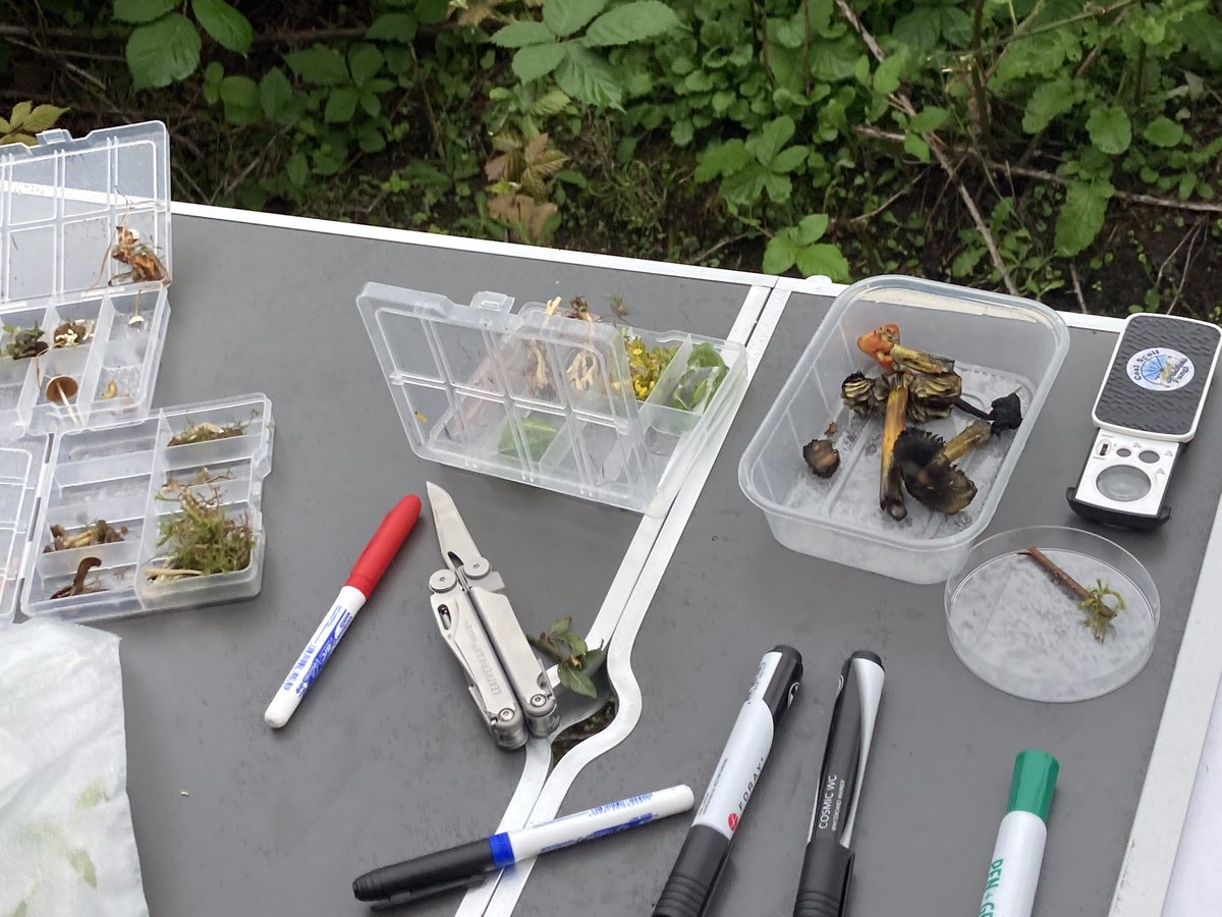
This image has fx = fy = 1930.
From where the picture was taken, the dried plant fragment at (1087, 598) is about 0.829 meters away.
From where the picture was taken, the petri dish at (1049, 616) is about 0.831 meters away.
From where the picture was taken, the plastic compartment box at (548, 393) is about 0.891 meters away.
From where the picture was taken, the red marker pen at (343, 609) is about 0.871 meters away.
From where the picture was taken, point (586, 681) is about 0.828 meters away.
From where the picture was taken, point (824, 645) is about 0.833 meters away.
Straight-line distance, the petri dish at (1049, 616) to the dried plant fragment at (1087, 598): 0.018 meters.
